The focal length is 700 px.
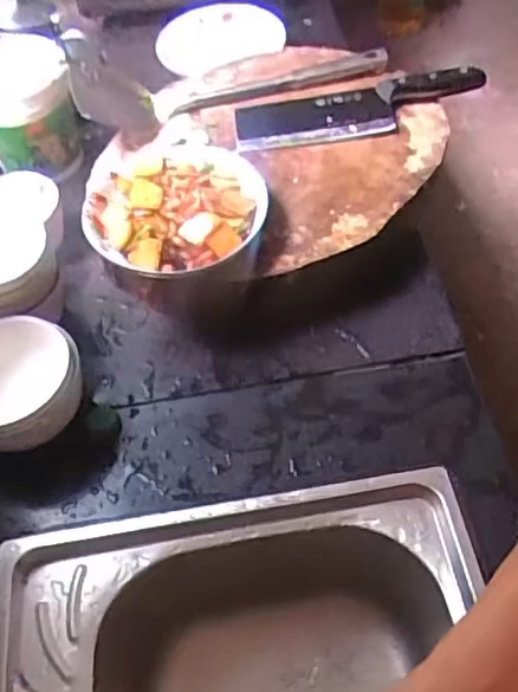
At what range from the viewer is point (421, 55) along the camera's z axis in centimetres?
226.1

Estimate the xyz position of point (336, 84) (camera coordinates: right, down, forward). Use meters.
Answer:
(0.096, -0.310, 0.895)

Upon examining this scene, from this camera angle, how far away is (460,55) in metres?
2.312

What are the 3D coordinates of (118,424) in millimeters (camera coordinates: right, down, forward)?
(-142, 82, 719)

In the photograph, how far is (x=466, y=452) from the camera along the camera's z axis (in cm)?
65.1

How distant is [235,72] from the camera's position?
932 mm

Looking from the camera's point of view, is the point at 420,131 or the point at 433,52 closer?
the point at 420,131

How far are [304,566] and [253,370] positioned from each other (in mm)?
209

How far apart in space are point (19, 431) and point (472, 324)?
130.7 cm

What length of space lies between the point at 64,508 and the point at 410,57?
2.003 metres

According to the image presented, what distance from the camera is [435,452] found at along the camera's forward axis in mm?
657

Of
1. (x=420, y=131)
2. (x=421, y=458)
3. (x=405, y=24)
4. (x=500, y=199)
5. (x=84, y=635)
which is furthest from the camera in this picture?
(x=405, y=24)

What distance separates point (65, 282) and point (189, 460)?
30.1cm

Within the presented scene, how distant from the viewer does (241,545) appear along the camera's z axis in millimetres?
638

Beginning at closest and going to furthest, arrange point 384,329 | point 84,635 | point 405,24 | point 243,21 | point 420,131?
point 84,635 → point 384,329 → point 420,131 → point 243,21 → point 405,24

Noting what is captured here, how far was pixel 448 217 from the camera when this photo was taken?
182.0cm

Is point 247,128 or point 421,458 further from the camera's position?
point 247,128

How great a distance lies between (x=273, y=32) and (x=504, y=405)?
3.137ft

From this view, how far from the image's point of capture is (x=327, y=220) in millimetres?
768

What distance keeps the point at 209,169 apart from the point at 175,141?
0.113 metres

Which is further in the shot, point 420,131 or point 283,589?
point 420,131

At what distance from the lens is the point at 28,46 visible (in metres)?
0.895

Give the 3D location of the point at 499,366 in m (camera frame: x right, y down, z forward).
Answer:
(0.574, 0.053, 1.652)
